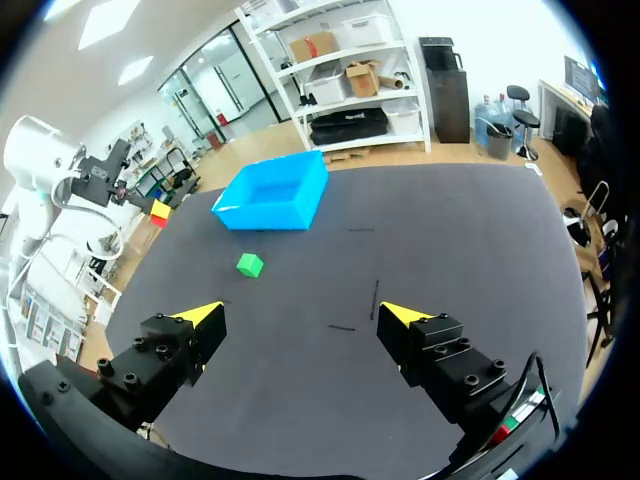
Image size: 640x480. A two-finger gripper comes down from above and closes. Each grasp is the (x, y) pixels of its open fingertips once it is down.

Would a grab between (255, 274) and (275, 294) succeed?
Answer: No

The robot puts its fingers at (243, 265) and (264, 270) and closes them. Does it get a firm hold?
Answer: Yes

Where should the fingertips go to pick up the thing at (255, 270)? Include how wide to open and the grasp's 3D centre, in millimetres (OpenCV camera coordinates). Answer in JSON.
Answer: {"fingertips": [[245, 281], [259, 255]], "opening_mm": 55, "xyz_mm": [-101, 63, 370]}

